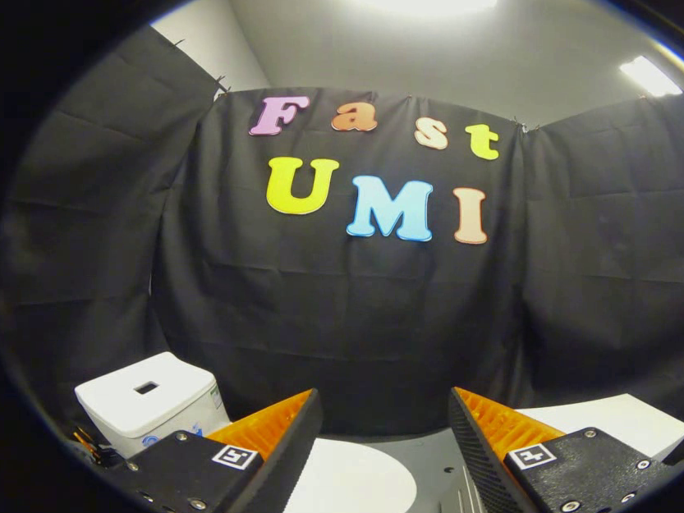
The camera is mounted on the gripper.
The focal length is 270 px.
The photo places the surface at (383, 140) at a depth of 1.264 m.
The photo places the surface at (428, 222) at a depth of 1.142 m.
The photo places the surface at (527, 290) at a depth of 0.934 m.
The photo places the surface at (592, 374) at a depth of 0.514 m.
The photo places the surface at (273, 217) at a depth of 1.159 m.
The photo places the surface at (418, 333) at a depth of 1.060 m.
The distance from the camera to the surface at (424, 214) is 1.150 m.
